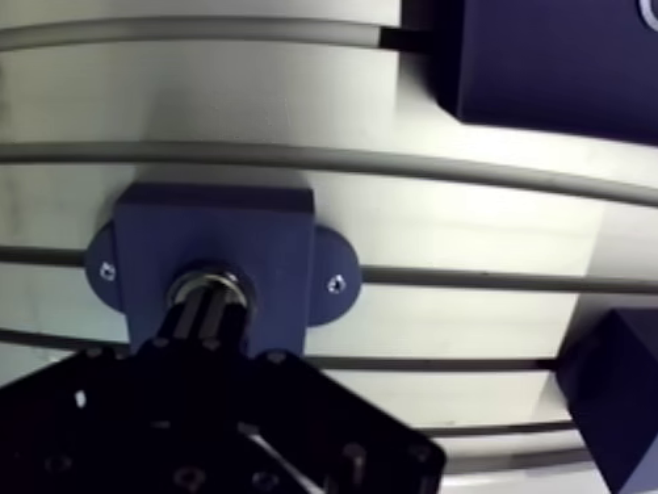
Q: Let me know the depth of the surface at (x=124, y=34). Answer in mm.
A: approx. 173 millimetres
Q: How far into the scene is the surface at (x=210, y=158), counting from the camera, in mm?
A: approx. 197 millimetres
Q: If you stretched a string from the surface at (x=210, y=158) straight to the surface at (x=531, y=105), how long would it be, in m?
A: approx. 0.130 metres
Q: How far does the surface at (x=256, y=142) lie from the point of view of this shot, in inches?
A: approx. 7.5 inches
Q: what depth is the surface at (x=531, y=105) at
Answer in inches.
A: approx. 7.2 inches
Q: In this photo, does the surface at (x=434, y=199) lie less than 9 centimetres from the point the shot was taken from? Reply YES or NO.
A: NO
